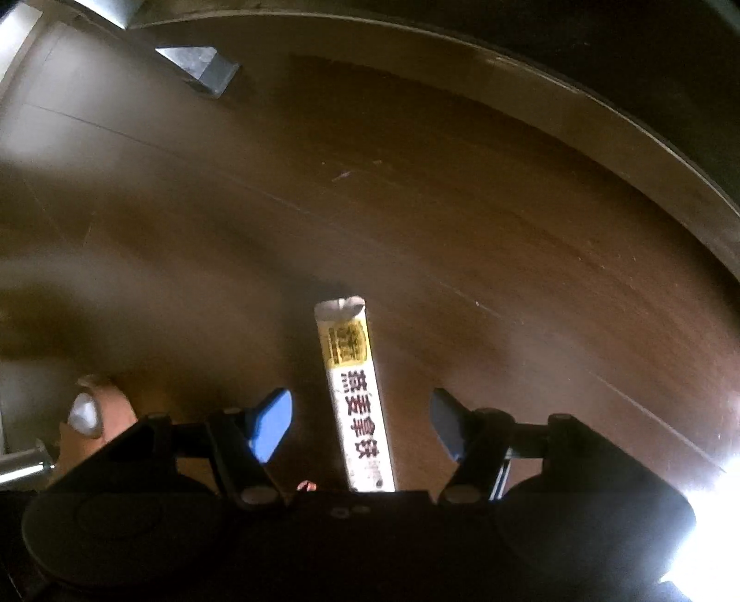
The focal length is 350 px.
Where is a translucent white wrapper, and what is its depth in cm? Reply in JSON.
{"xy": [340, 318], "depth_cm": 17.5}
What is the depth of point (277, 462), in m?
0.220
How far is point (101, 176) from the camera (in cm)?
26.5
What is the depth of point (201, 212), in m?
0.229
